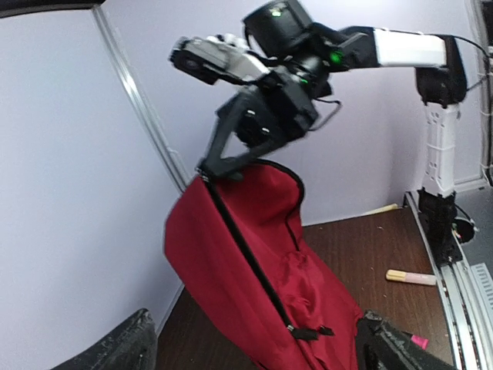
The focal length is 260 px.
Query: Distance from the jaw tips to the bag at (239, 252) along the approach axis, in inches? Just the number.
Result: 4.2
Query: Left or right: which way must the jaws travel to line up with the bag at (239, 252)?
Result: left
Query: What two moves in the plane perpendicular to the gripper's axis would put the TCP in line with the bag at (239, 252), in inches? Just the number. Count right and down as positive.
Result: (-0.5, 1.7)
